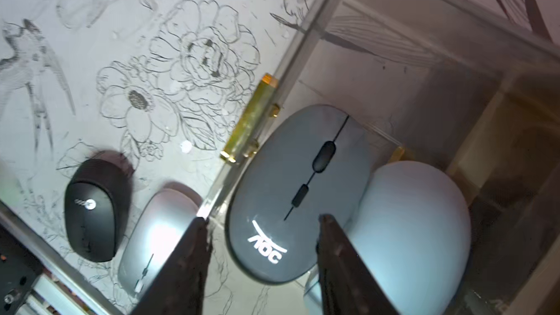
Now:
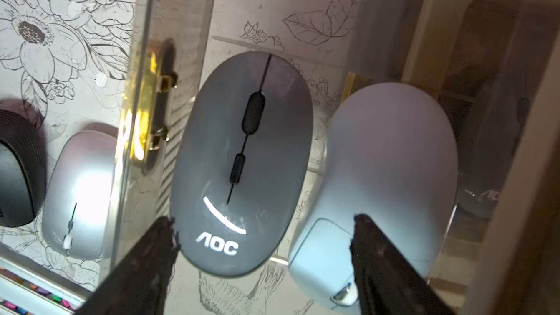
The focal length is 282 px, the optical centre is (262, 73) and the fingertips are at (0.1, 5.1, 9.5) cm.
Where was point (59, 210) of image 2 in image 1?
[137, 256]
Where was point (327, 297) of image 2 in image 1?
out of view
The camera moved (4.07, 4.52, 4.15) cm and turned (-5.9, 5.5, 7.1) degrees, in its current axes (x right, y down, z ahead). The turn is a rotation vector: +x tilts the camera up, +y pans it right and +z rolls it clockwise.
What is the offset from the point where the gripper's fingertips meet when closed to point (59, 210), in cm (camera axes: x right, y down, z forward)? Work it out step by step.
Match in image 1: (137, 256)
Lens distortion: small
With the camera's turn undone = (137, 256) rotated by (5.9, -5.5, -7.1) degrees = (134, 239)
Parallax in x = 134 - 59 = 75 px
Pixels from centre = 134 - 262 = -128 px
Depth = (focal length * move right - pixels from centre * move ahead) / parallax = (282 * 4.07 - (-128) * 4.15) / 75 = (1147.74 - (-531.2)) / 75 = 1678.94 / 75 = 22.4 cm
Right of the camera ≈ -16.1 cm
Down from the camera ≈ 10.2 cm
From the fingertips = (right, down, depth) - fingertips = (-16.1, 10.2, 22.4) - (0.1, 5.1, 9.5) = (-16.2, 5.1, 12.9) cm
Would the fingertips close on that exact spot? no
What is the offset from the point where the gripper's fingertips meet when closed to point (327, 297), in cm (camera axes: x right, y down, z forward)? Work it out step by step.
Match in image 1: out of view, so can't triangulate
Estimated depth ≈ 13.0 cm
Right of the camera ≈ 3.0 cm
Down from the camera ≈ 9.7 cm
From the fingertips = (right, down, depth) - fingertips = (3.0, 9.7, 13.0) - (0.1, 5.1, 9.5) = (2.9, 4.6, 3.5) cm
Would the fingertips close on that exact spot? no
